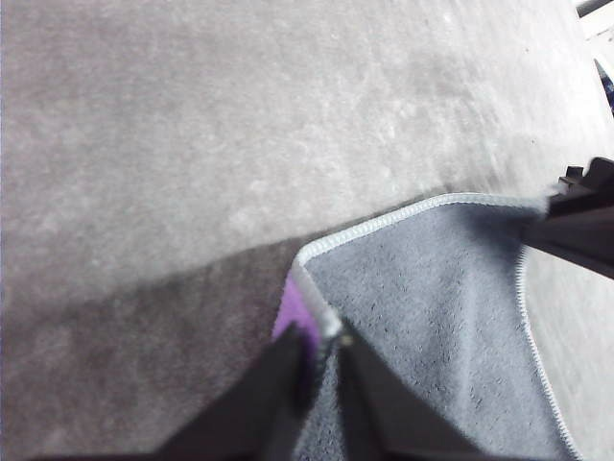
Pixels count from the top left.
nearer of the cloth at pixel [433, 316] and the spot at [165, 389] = spot at [165, 389]
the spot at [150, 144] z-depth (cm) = 15
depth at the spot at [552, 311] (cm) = 35
